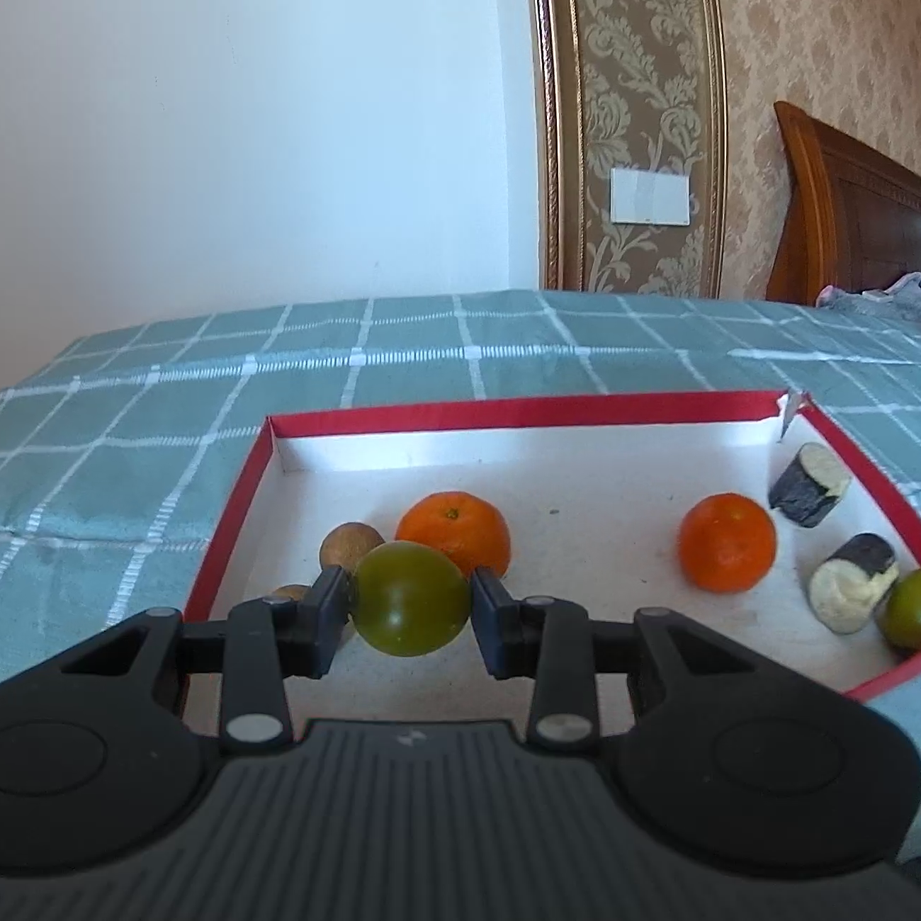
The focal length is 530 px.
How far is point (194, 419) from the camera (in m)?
0.353
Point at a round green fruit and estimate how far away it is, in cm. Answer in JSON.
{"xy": [414, 596], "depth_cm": 13.4}
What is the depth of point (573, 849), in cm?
3.9
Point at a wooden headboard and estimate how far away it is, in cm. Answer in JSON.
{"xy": [843, 241], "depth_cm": 80.1}
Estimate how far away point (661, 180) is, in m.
0.726
